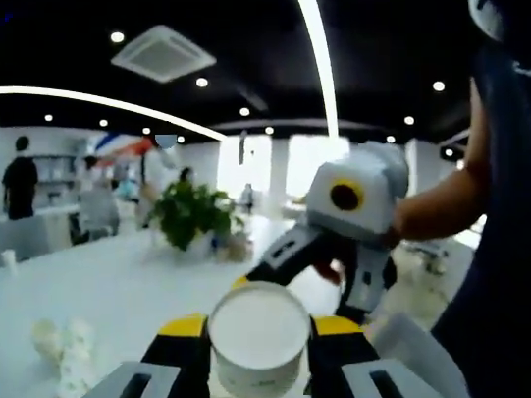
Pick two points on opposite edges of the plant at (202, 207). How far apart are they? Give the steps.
Actual size ≈ 29.2 cm
Endpoints: (161, 229), (228, 195)
Size in pixels = √((228 - 161)² + (229 - 195)²) = 75 px
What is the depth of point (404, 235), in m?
0.227
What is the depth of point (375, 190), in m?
0.128
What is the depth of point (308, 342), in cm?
9.6
